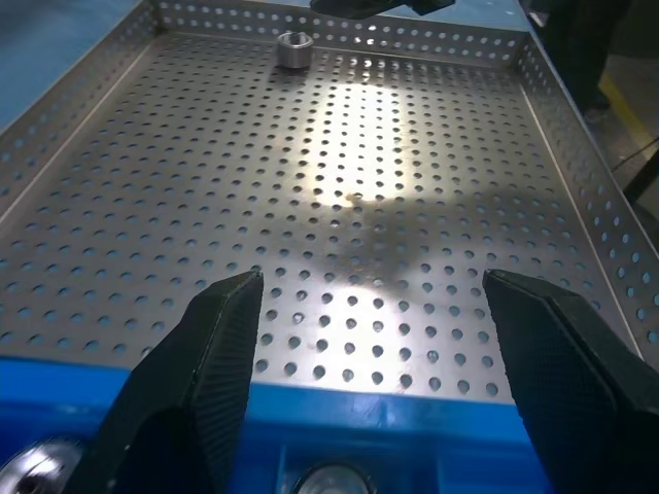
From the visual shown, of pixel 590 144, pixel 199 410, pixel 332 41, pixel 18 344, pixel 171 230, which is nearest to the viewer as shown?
pixel 199 410

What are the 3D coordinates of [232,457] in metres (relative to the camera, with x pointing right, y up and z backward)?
(-0.018, -0.038, -0.075)

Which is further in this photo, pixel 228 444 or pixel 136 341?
pixel 136 341

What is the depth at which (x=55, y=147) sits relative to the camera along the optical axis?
306 millimetres

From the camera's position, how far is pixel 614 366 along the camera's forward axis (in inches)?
2.46

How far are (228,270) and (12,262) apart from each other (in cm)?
13.1

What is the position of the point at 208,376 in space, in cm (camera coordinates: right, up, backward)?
(-2.0, -2.0, -6.6)

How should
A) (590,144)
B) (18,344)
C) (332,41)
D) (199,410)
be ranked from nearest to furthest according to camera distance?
(199,410) → (18,344) → (590,144) → (332,41)

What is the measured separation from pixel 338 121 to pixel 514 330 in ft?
0.972

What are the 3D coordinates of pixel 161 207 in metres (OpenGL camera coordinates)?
(-0.118, 0.030, -0.278)

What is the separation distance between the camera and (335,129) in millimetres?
345

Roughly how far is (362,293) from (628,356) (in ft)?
0.584

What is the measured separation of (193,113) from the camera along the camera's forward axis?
347 millimetres

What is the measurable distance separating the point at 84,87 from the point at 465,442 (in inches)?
15.16

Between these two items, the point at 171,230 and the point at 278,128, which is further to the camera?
the point at 278,128

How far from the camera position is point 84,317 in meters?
0.221

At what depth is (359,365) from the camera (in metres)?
0.212

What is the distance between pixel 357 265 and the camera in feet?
0.829

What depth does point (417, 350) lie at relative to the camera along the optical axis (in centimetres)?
21.8

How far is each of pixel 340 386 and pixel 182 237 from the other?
139 mm

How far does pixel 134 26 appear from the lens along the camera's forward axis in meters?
0.408

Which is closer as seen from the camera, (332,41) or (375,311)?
(375,311)

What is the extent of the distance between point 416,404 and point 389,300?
99 mm
